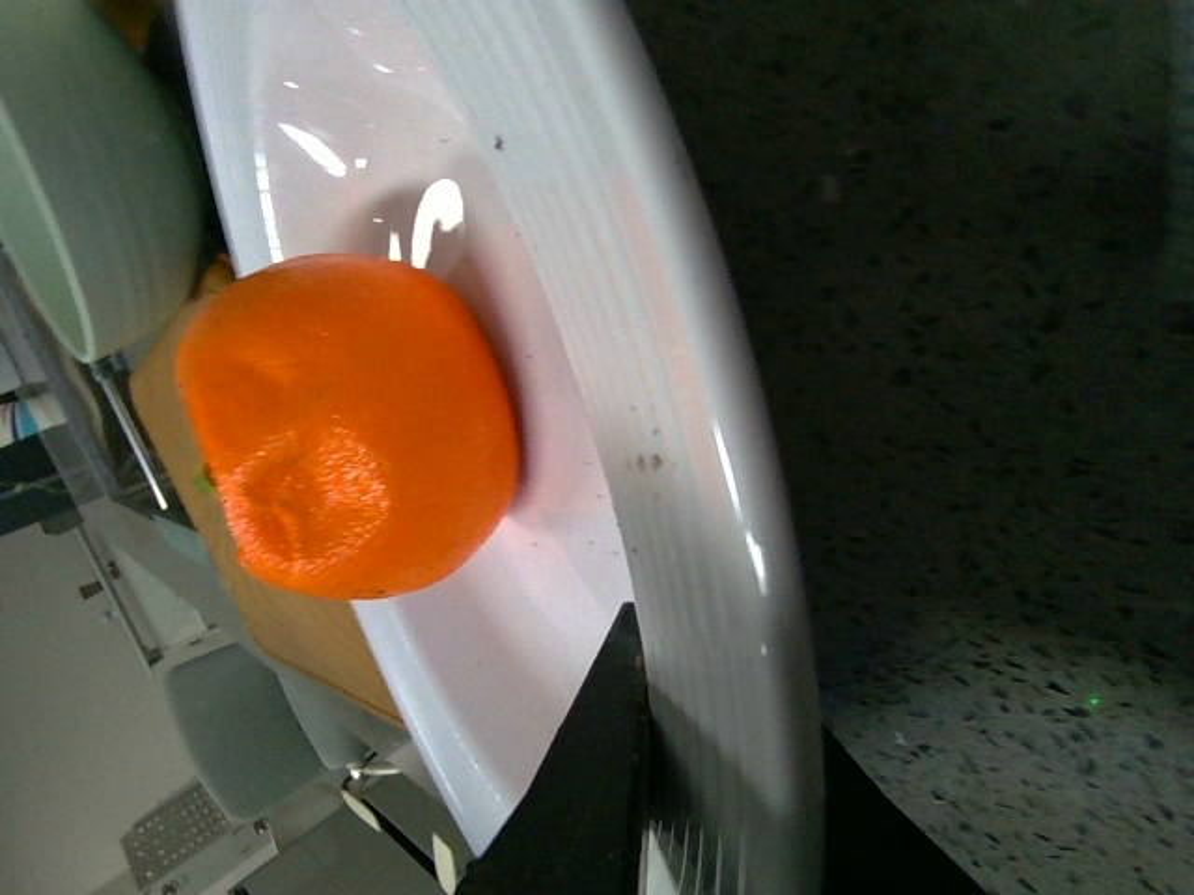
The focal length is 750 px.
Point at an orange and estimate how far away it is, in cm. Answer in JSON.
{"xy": [346, 396], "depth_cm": 12.8}
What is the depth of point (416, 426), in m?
0.133
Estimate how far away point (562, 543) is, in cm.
16.2
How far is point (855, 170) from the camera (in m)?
0.097
